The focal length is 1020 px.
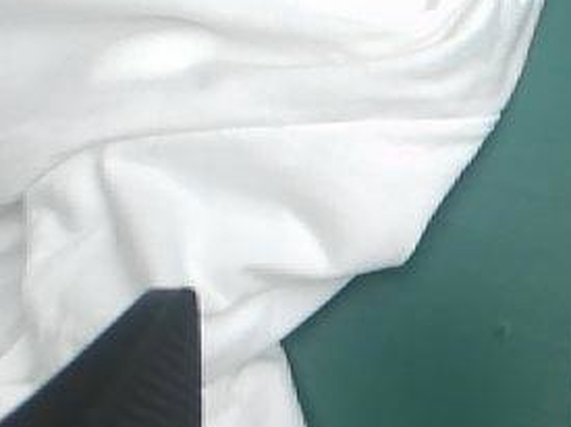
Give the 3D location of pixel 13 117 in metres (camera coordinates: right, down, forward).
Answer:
(-0.086, -0.031, 0.335)

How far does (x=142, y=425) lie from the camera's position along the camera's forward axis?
0.10m

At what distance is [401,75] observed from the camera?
30.6 centimetres

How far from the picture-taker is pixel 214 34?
32.5cm

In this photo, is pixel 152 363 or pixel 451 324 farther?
pixel 451 324

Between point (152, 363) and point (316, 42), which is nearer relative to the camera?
point (152, 363)

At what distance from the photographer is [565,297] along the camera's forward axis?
1.100 feet

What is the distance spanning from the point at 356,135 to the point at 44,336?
112mm

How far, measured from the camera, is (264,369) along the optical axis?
33.6 centimetres

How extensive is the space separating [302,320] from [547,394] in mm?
83

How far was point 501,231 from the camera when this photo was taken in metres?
0.34

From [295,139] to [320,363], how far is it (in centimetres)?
7.9

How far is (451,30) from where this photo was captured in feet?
1.01

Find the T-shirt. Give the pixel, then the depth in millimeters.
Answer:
[198,123], 316 millimeters

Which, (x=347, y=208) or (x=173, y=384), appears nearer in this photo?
(x=173, y=384)

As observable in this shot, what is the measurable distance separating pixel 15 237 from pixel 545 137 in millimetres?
178

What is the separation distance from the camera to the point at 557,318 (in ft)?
1.10

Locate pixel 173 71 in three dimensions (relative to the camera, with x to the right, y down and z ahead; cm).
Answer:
(-3.5, -4.4, 32.2)
